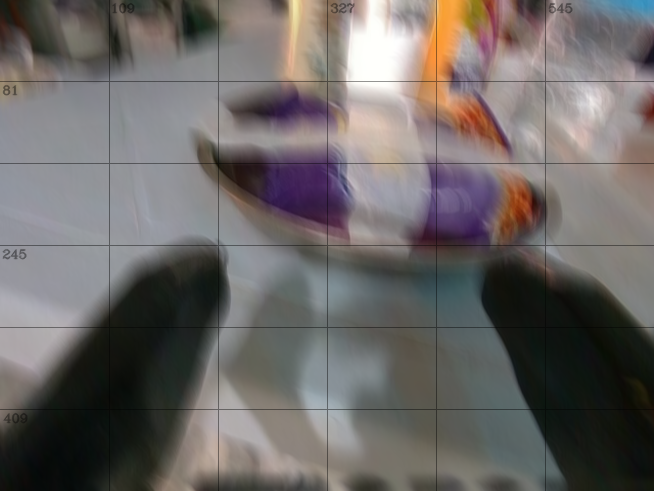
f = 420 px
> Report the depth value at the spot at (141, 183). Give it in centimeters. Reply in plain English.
Maybe 19.9 cm.
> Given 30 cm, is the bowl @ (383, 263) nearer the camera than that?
yes
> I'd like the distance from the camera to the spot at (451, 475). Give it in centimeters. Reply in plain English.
That's 11.6 cm.
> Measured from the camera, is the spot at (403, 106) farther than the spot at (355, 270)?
yes
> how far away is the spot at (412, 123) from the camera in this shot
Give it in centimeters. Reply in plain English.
About 21.5 cm from the camera.
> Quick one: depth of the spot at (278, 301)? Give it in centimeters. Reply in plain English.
Estimated at 14.9 cm.
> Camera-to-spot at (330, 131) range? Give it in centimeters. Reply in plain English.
Around 19.6 cm.
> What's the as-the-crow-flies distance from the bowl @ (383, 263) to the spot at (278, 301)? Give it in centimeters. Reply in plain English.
The distance is about 4.0 cm.
